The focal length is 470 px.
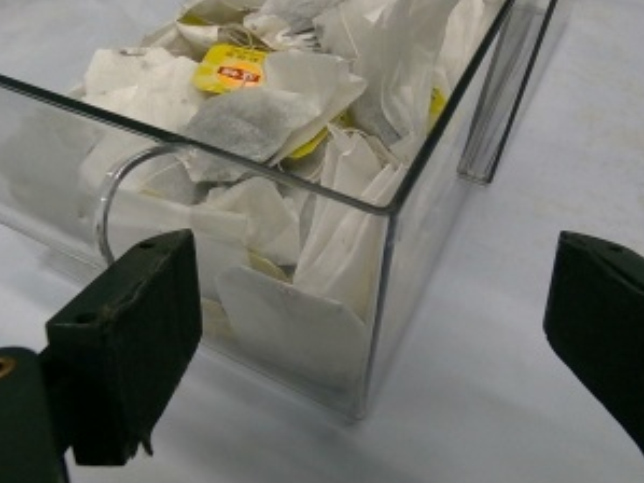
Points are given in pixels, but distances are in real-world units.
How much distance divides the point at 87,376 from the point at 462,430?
0.116 m

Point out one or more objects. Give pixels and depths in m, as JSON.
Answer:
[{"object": "yellow tag", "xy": [231, 67], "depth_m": 0.165}]

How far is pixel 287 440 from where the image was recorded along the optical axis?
0.464 feet

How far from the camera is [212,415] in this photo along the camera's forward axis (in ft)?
0.482

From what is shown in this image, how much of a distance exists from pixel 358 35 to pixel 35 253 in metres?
0.149

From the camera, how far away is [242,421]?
0.146 metres

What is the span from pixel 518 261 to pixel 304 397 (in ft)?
0.324

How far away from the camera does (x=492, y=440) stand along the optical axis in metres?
0.140

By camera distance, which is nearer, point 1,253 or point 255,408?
point 255,408

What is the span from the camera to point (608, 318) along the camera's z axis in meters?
0.077

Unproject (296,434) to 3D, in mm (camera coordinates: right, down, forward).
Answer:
(-8, 59, 143)

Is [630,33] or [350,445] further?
[630,33]

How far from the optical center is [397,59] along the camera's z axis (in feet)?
0.438

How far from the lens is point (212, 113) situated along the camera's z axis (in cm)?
14.3

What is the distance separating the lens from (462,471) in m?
0.135

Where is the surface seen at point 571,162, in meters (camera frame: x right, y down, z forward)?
(0.119, -0.038, 0.219)

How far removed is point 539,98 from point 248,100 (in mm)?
187

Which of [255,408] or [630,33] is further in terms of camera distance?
[630,33]
